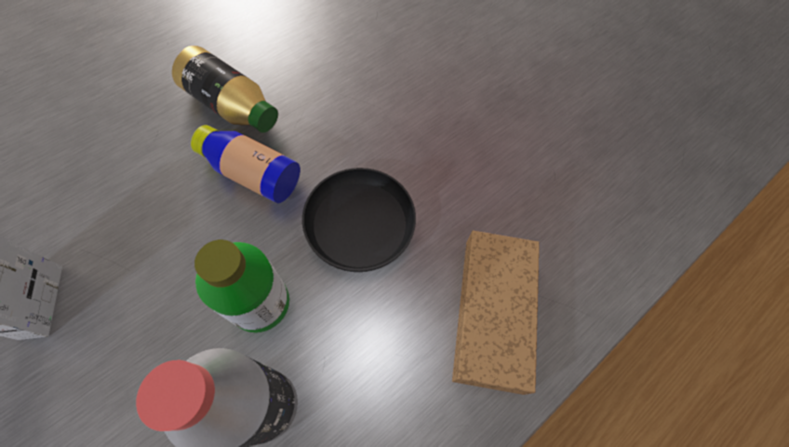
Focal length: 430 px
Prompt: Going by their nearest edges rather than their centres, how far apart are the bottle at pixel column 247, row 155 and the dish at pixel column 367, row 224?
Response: about 2.4 centimeters

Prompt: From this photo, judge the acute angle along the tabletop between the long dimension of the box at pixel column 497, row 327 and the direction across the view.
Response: about 81°

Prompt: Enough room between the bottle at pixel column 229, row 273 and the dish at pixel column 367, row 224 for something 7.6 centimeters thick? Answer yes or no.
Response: no

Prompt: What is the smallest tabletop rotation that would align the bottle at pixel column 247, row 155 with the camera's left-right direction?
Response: about 28°

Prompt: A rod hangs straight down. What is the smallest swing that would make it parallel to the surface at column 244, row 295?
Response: about 32°

